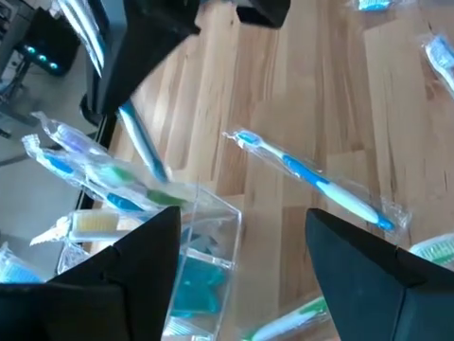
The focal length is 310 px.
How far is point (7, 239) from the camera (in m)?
2.39
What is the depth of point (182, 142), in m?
0.43
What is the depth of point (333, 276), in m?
0.09
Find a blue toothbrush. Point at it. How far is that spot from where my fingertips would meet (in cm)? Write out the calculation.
Where the fingertips would meet: pixel (243, 227), depth ≈ 11.0 cm
Blue toothbrush: pixel (249, 140), depth ≈ 35.2 cm
Ahead = object depth - fingertip depth = 35.2 - 11.0 = 24.2 cm
Right of the fingertips ≈ 2.9 cm
Down from the fingertips ≈ -5.7 cm
Straight-line distance = sqrt(ahead^2 + right^2 + down^2) = sqrt(24.2^2 + 2.9^2 + (-5.7)^2) = 25.0 cm
